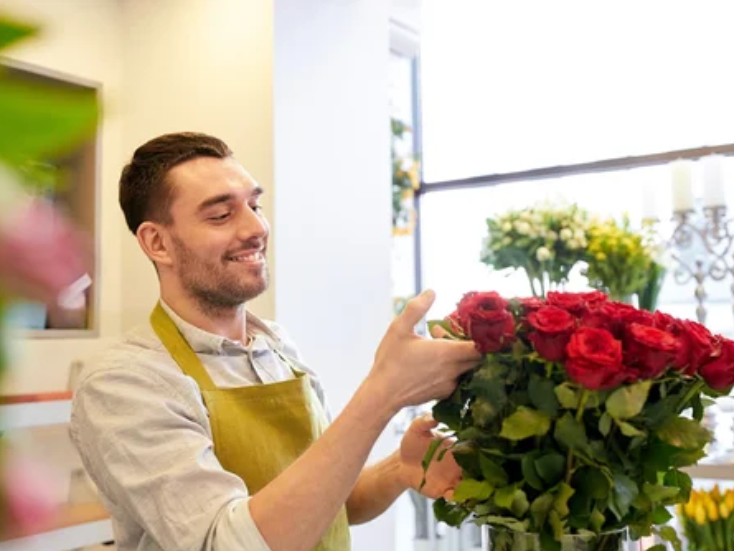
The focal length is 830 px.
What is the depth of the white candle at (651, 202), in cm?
339.7
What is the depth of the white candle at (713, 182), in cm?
323.2
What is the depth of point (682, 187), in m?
3.348
